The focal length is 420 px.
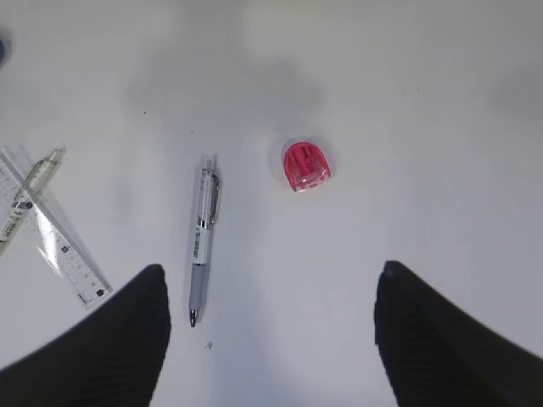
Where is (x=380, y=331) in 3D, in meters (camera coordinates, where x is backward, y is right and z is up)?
(-0.115, 0.029, -0.040)

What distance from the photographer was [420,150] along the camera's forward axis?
14.45 inches

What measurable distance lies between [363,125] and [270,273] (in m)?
0.155

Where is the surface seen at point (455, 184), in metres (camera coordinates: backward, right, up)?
(-0.364, 0.158, 0.002)

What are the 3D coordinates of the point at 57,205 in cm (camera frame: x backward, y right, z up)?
(-38.3, -19.7, -1.7)

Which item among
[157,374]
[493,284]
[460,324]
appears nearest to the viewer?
[460,324]

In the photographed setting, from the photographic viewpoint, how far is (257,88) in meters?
0.376

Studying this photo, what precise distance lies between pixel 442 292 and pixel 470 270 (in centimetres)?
3.0

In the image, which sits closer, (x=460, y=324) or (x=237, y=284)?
(x=460, y=324)

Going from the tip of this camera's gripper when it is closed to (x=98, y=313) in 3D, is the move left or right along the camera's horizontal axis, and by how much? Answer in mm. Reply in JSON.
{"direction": "left", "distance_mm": 36}

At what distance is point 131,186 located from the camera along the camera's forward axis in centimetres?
38.0

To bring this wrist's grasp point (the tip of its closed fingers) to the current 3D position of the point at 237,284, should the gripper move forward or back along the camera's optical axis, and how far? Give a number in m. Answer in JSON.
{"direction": "forward", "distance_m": 0.251}

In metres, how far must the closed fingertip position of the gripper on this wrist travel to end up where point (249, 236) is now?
0.254

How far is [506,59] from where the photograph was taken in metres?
0.364

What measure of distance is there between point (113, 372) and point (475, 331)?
0.233 ft

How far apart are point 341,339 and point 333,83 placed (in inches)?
8.91

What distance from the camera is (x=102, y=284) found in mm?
378

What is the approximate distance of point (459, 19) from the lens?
367 mm

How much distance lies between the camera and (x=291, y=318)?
36.9 cm

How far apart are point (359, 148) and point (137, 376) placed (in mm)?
304

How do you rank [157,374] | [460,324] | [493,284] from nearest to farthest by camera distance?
[460,324], [157,374], [493,284]

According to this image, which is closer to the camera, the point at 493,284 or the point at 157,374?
the point at 157,374

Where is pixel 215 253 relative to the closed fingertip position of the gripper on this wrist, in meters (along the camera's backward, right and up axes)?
(-0.253, -0.050, -0.035)

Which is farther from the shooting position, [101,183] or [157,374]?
[101,183]

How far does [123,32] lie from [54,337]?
0.284m

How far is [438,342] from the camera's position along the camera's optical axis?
81 millimetres

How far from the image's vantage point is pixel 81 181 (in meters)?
0.383
